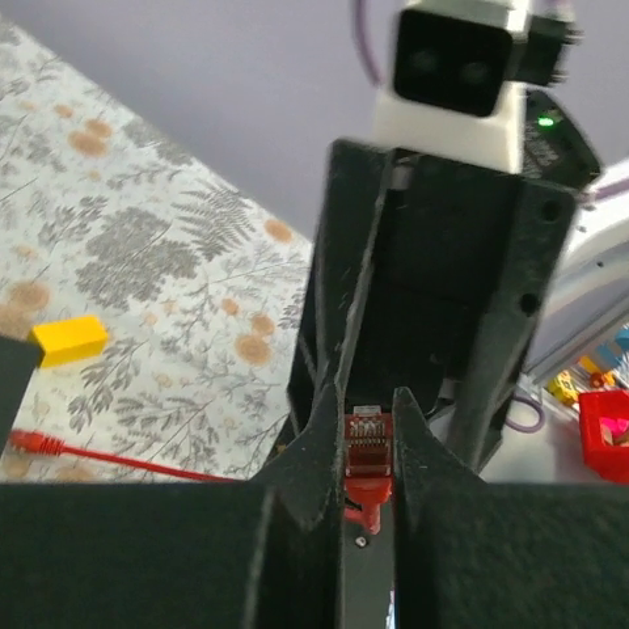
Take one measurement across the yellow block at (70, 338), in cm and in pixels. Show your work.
Physical size ≈ 4.8 cm
Opposite edges: (41, 346), (104, 331)
Apparent size = √((104 − 41)² + (346 − 331)²) = 65 px
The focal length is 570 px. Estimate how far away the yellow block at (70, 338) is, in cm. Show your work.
Depth = focal length × physical size / apparent size = 570 × 4.8 / 65 = 42.1 cm
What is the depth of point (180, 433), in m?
0.468
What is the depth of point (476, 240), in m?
0.204
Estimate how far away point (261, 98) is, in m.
0.742
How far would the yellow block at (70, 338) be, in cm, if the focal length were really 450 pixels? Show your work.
Depth = focal length × physical size / apparent size = 450 × 4.8 / 65 = 33.2 cm
